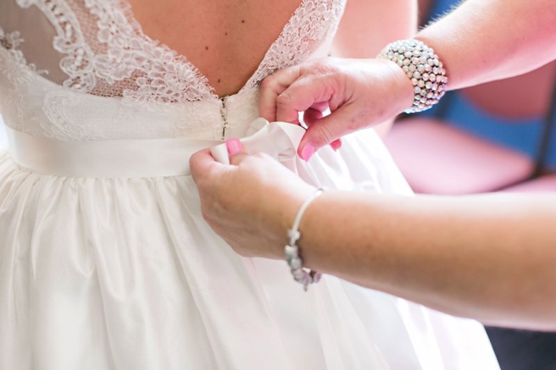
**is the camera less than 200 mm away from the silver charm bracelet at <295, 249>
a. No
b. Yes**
a.

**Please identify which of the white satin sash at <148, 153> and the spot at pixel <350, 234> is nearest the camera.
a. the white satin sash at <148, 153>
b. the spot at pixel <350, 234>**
b.

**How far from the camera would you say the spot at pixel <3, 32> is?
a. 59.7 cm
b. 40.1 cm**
b.

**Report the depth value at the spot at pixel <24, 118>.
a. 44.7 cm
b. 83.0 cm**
a.

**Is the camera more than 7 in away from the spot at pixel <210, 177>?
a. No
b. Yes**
b.

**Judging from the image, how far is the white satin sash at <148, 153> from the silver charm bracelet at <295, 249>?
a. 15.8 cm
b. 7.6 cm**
a.

